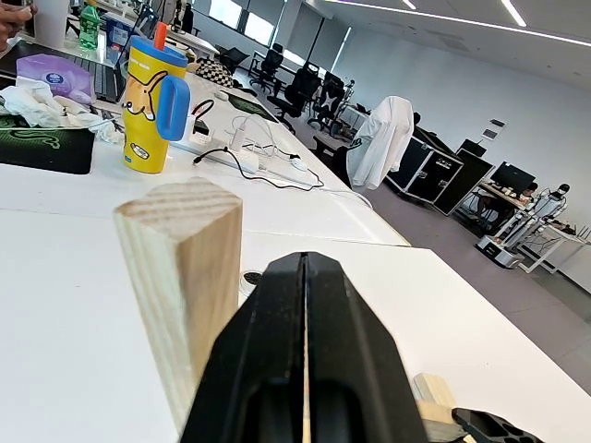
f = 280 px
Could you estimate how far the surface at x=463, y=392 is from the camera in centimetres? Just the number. 41.2
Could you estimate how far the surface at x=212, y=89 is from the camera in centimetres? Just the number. 137.6
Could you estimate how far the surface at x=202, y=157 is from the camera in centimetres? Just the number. 64.0
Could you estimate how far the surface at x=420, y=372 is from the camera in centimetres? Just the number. 40.9
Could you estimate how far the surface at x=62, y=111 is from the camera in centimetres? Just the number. 53.1
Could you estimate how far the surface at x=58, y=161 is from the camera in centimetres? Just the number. 44.8
